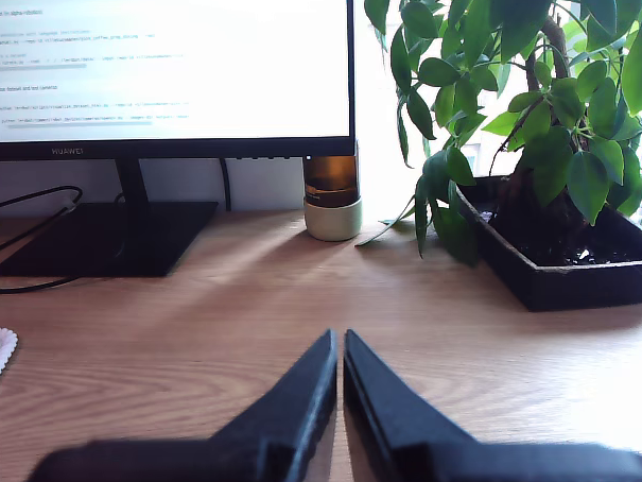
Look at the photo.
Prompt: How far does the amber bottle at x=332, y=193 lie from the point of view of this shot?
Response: 19.4 in

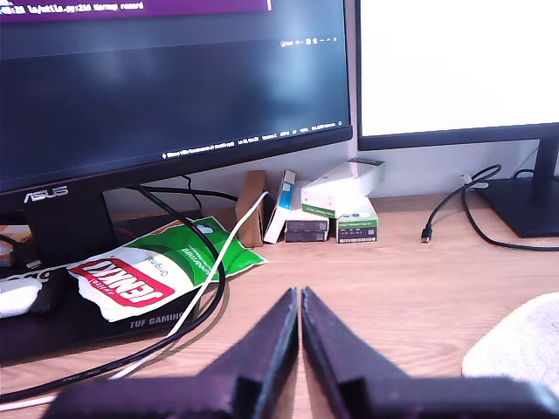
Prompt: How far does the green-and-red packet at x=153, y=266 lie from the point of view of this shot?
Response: 16.5 in

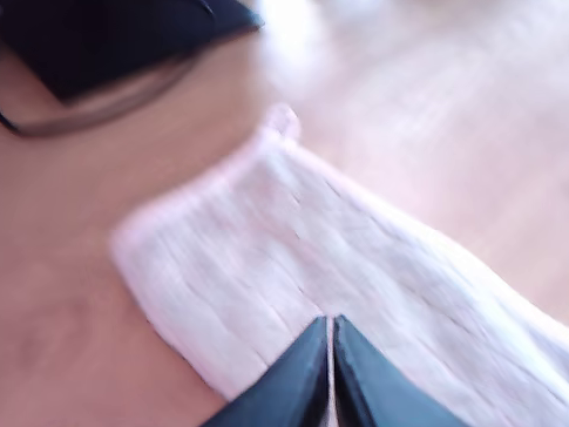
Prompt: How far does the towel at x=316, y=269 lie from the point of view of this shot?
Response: 11.5 in

